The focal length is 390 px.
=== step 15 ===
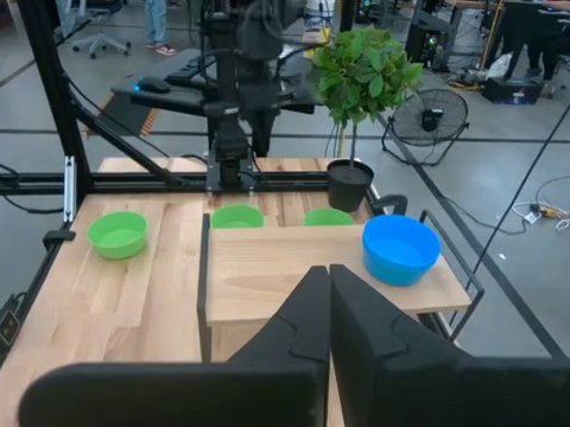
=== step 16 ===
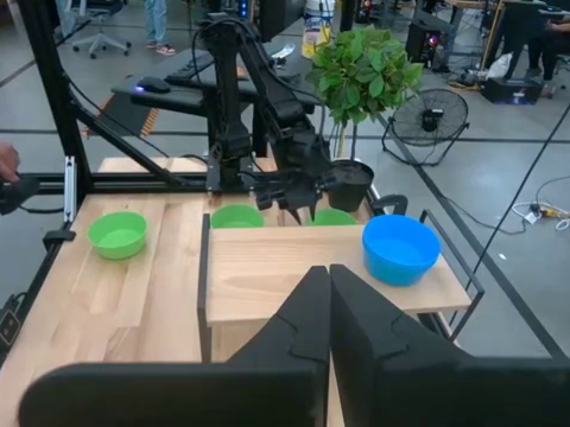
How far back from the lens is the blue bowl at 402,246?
0.62 m
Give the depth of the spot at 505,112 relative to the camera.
3.89 m
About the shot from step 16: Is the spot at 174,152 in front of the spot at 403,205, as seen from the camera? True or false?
false
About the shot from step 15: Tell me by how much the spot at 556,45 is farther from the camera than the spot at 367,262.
3.35 m
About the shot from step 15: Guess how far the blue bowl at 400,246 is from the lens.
0.62 m
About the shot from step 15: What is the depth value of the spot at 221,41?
0.80 m
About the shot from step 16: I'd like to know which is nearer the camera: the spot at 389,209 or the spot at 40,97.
the spot at 389,209
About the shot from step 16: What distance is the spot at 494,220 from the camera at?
2.39 m
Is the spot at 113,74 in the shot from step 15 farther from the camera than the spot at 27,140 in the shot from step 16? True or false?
true
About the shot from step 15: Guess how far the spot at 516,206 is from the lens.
2.55 m
